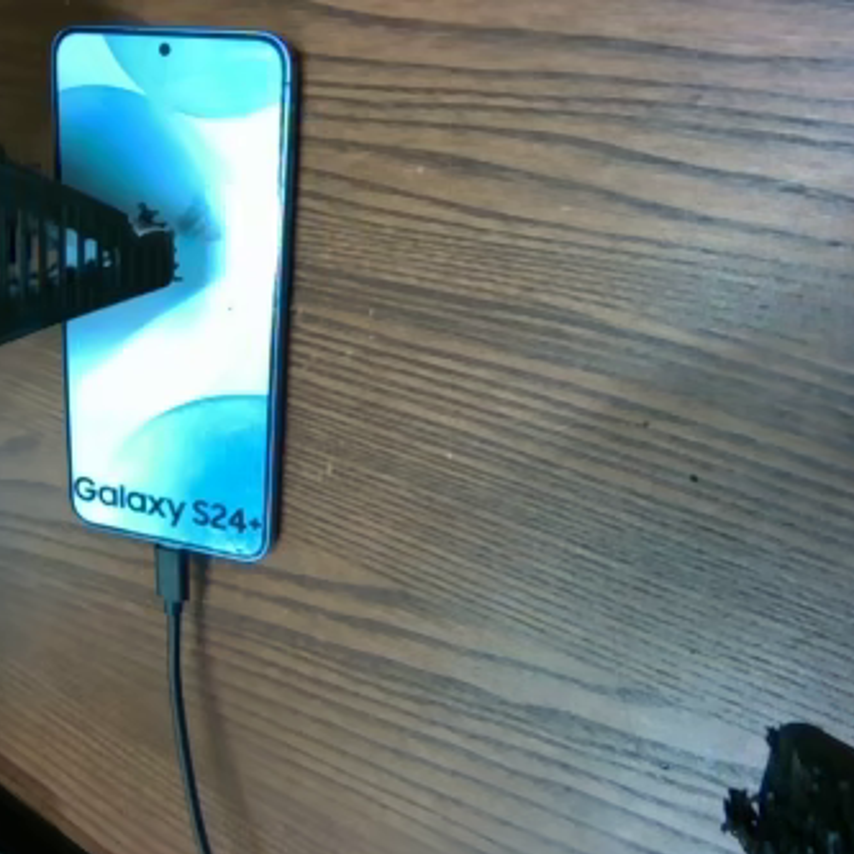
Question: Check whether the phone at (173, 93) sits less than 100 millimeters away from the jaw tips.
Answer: no

